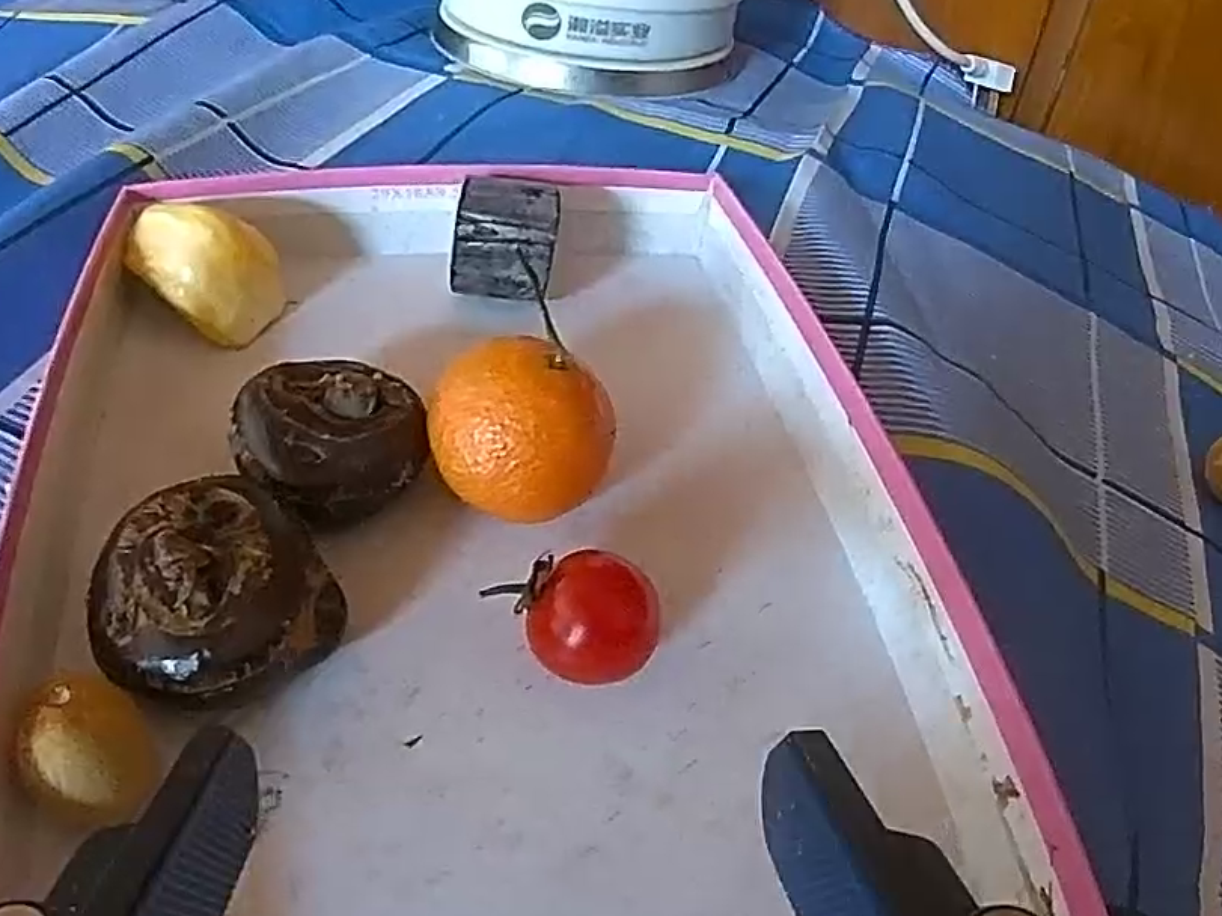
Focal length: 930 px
In this photo, which way should my eyes move to go from the small yellow fruit at [82, 751] to the red tomato at [591, 616], right or left?
A) right
B) left
-> A
Which direction, left or right as seen by the camera, moves the red tomato at [591, 616] horizontally farther from the small yellow fruit at [82, 751]?
A) left
B) right
-> B
If the gripper is at the image centre, which way, left or right, must it move in the image to reach the pink-rimmed white tray at [832, 362]?
A) left
B) right
-> B
If the gripper always grabs whichever remaining object is closest to the camera, would it grab the dark cube at [507, 235] later than the small yellow fruit at [82, 751]?
A) no
B) yes
-> B
Suppose a depth-based mist overlay is applied to the picture. Which of the small yellow fruit at [82, 751] or the dark cube at [507, 235] would be hidden more by the mist?
A) the small yellow fruit
B) the dark cube
-> B
